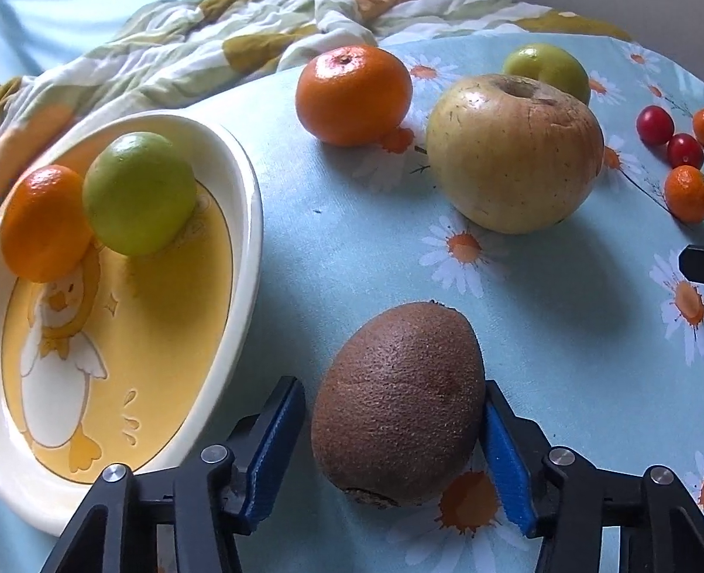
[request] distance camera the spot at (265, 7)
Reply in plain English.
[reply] Depth: 675 millimeters.
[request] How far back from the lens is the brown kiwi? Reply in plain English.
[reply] Looks like 88 millimeters.
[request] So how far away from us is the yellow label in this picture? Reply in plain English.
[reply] The camera can't see the yellow label from here.
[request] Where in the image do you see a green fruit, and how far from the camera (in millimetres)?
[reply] (139, 202), 120 millimeters
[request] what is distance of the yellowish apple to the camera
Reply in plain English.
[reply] I'd say 103 millimeters.
